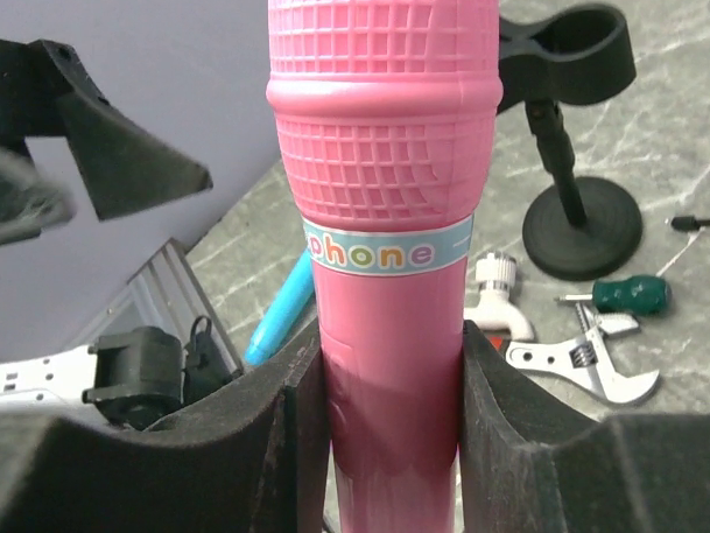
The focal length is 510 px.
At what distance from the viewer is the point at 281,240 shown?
677mm

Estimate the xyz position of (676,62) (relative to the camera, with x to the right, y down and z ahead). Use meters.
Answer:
(0.337, -0.214, 0.488)

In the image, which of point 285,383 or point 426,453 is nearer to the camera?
point 285,383

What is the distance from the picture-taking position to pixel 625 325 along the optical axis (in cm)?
39.5

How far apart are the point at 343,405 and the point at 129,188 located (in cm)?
22.8

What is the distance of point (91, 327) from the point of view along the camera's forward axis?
0.808 meters

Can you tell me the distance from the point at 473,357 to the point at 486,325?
0.367 m

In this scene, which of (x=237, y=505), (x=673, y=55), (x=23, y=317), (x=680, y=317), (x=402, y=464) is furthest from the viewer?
(x=23, y=317)

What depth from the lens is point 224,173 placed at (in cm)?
77.6

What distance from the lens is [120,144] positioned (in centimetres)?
29.0

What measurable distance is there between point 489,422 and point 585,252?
16.25 inches

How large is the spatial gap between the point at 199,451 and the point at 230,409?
2.4 cm

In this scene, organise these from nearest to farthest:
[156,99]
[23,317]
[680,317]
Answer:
[680,317], [156,99], [23,317]

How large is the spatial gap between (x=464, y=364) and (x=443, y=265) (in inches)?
0.93

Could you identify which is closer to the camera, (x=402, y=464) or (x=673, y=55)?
(x=402, y=464)

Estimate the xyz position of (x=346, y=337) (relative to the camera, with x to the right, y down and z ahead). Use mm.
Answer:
(-1, 15, 108)

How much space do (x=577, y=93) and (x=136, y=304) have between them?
2.232ft

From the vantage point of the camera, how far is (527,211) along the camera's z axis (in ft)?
1.615

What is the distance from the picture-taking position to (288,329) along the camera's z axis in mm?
593

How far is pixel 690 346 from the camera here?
375 millimetres

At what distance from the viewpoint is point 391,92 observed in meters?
0.080

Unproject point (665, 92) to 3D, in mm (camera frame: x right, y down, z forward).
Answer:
(318, -179, 481)

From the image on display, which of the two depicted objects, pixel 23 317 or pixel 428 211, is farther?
pixel 23 317
